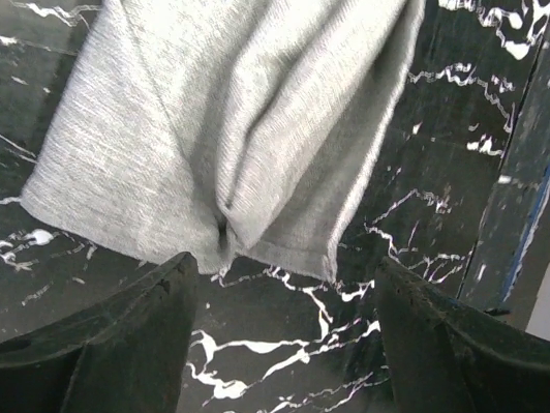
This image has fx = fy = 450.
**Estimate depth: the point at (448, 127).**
27.0 cm.

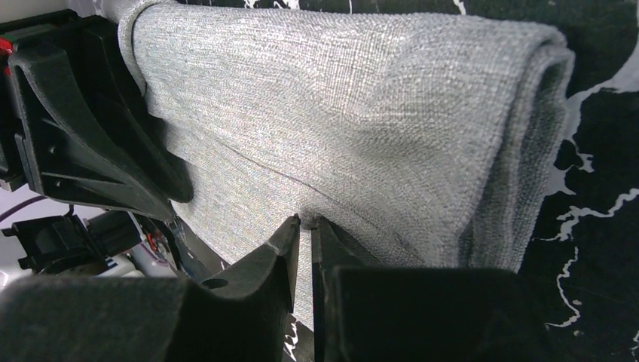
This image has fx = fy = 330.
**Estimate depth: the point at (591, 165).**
7.3 cm.

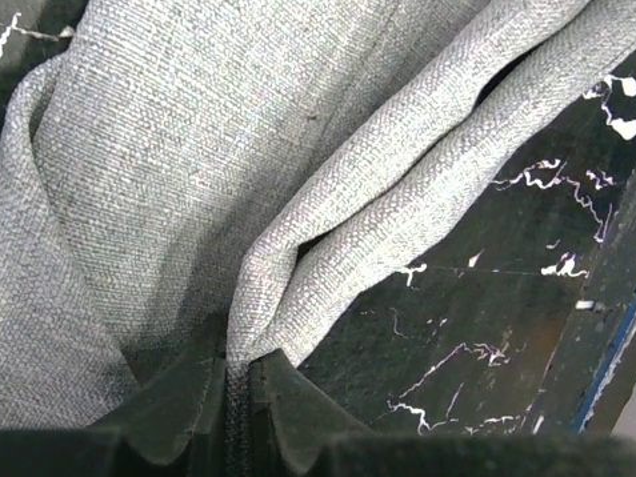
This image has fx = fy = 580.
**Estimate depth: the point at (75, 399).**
11.3 cm.

